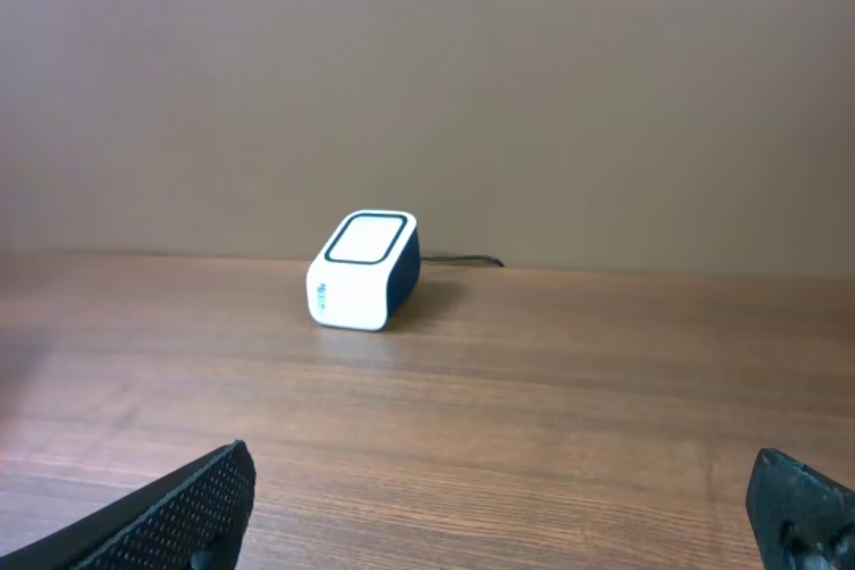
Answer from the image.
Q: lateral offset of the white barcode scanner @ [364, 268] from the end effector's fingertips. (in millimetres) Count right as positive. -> -136
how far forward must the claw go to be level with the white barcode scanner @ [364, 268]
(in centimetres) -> 38.9
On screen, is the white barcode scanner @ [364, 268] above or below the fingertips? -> above
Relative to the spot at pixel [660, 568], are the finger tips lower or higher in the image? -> higher
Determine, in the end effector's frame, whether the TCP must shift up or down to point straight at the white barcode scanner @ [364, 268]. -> down
